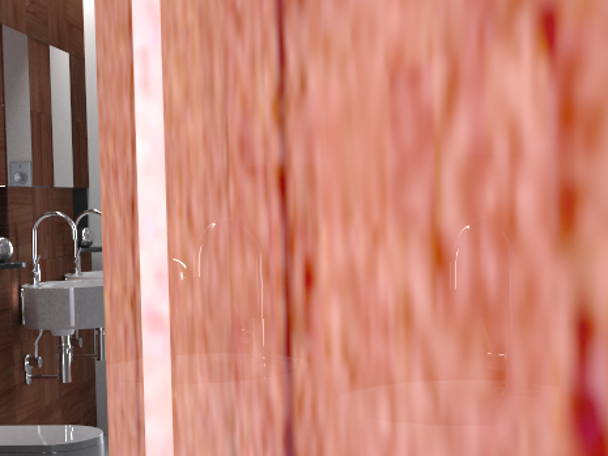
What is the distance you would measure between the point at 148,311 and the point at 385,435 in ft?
0.80

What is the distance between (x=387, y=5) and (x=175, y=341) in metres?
0.23

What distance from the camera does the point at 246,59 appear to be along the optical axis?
375 mm

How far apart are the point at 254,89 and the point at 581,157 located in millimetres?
182

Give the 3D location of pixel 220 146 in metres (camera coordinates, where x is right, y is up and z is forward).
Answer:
(-0.03, 0.03, 0.40)

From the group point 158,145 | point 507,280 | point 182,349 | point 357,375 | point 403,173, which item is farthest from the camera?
point 158,145

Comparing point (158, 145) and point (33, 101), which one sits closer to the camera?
point (158, 145)

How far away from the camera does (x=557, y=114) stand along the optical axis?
0.21 m

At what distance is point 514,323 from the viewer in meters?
0.22

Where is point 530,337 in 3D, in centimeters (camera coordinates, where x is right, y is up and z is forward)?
(4, -2, 22)

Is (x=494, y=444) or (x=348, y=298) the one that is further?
(x=348, y=298)

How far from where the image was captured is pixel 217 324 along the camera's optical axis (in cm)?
42

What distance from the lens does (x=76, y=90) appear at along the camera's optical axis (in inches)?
130

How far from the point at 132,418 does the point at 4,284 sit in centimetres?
291

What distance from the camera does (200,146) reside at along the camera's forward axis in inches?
16.9

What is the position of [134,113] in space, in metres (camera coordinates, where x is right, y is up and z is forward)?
(-0.07, 0.05, 0.51)

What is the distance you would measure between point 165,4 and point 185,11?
0.05 metres

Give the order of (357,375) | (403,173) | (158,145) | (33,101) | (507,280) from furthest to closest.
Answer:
(33,101)
(158,145)
(357,375)
(403,173)
(507,280)

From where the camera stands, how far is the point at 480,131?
235mm

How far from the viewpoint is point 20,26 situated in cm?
331

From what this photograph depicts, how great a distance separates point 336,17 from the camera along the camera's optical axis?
304mm

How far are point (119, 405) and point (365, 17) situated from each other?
1.07 ft

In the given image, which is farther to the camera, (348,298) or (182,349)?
(182,349)
